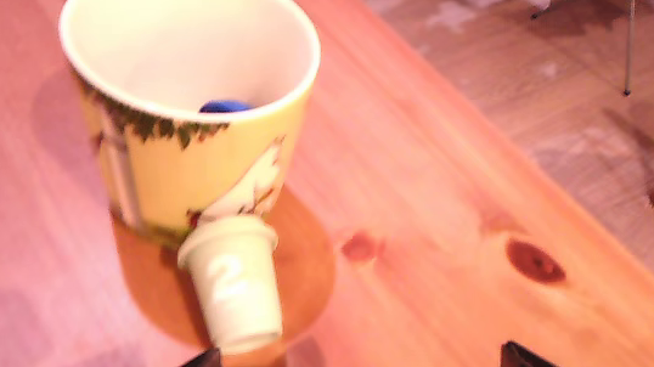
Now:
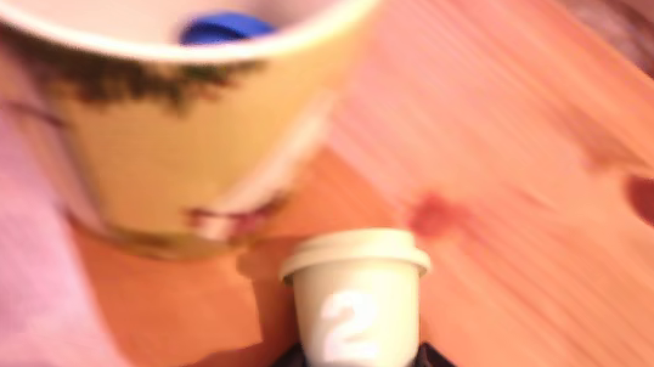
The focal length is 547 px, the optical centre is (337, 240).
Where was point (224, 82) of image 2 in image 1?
[210, 134]
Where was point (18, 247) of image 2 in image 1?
[81, 232]
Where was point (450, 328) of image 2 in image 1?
[357, 320]
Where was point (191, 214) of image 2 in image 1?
[190, 215]
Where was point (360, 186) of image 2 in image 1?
[312, 222]
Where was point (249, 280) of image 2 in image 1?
hidden
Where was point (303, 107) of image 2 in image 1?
[257, 155]
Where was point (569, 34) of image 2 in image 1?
[488, 139]
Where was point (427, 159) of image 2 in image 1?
[363, 210]
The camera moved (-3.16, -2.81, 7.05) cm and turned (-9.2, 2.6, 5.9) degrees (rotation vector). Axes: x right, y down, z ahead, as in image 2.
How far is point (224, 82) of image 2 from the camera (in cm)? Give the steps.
Same point in image 1: (210, 134)
Lens distortion: small
Without the rotation = (210, 134) rotated by (9.2, -2.6, -5.9) degrees = (162, 53)
Shift in x = 162 - 224 = -62 px
Pixels from centre = 162 - 337 = -175 px
Depth = (focal length * move right - pixels from centre * move ahead) / shift = (547 * (-3.16) - (-175) * 7.05) / (-62) = (-1728.52 - (-1233.75)) / (-62) = -494.77 / (-62) = 8.0 cm
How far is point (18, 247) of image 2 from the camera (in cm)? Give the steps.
Same point in image 1: (81, 232)
Lens distortion: small
Without the rotation = (81, 232) rotated by (9.2, -2.6, -5.9) degrees = (43, 171)
Shift in y = 171 - 247 = -76 px
Pixels from centre = 171 - 240 = -69 px
Depth = (focal length * move down - pixels from centre * move ahead) / shift = (547 * (-2.81) - (-69) * 7.05) / (-76) = (-1537.07 - (-486.45)) / (-76) = -1050.62 / (-76) = 13.8 cm
